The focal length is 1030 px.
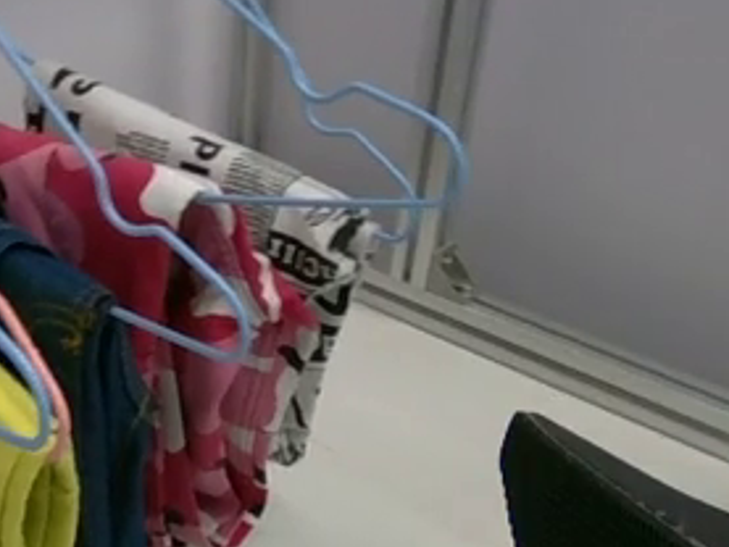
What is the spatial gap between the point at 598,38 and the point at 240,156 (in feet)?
1.419

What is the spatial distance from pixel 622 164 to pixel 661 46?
0.103 meters

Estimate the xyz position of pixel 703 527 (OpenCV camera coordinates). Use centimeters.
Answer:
(3.3, 2.5, 10.5)

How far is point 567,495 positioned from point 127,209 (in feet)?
1.269

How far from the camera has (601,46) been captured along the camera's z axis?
88.4cm

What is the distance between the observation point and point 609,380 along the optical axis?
899mm

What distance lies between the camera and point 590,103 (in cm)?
90.6

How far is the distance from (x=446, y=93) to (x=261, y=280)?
40.4 cm

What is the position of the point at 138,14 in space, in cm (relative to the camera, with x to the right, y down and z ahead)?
(-21.4, -24.3, 95.6)

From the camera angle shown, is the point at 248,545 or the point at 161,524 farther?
the point at 248,545

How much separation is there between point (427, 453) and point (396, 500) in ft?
0.220

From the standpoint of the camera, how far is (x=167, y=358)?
522mm

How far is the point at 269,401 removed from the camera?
556mm

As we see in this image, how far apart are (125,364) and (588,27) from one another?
575 millimetres

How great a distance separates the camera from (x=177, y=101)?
104.6cm

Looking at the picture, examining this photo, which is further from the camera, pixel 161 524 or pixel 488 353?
pixel 488 353

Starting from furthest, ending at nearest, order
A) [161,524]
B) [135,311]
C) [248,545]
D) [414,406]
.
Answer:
[414,406] > [248,545] > [161,524] > [135,311]

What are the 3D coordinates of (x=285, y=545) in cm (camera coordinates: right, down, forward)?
(-5.5, 18.7, 69.9)

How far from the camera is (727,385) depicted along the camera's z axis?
3.064 feet

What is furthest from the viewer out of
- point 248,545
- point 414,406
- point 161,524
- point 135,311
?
point 414,406

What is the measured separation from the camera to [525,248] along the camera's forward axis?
986mm

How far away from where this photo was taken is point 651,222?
91.7 cm
